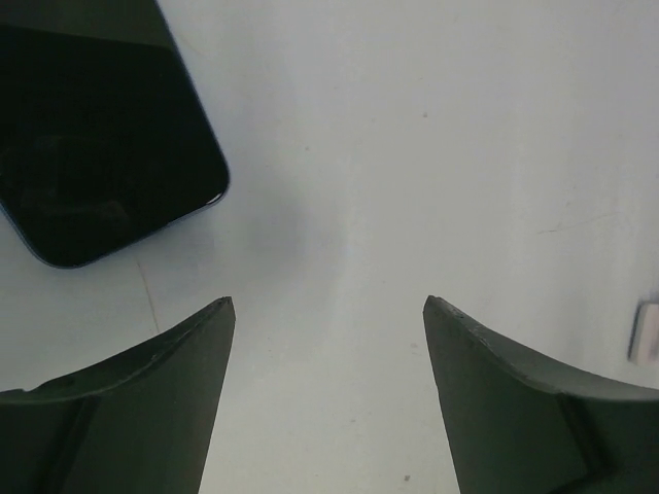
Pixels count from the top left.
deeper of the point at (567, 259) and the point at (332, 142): point at (567, 259)
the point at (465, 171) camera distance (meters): 0.245
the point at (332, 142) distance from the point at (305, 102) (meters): 0.022
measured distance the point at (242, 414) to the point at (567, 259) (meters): 0.282
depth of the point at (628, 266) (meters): 0.392
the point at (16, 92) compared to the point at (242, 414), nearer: point at (16, 92)
